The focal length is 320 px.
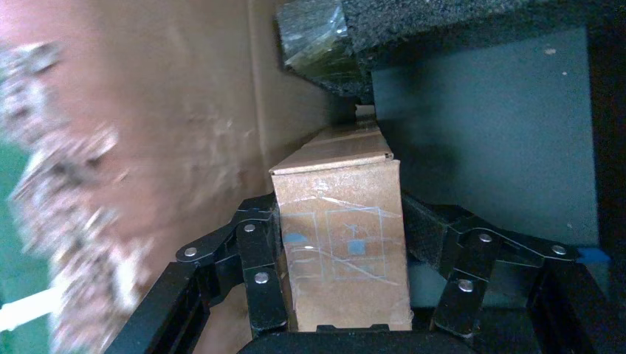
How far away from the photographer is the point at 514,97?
0.828ft

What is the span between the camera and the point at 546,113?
24.9 cm

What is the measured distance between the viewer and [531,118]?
25.2 centimetres

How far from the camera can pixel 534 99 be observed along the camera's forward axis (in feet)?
0.82

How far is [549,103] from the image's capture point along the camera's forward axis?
247 millimetres

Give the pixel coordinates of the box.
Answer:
[343, 236]

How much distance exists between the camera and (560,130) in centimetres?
24.9

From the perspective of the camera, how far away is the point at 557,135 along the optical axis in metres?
0.25
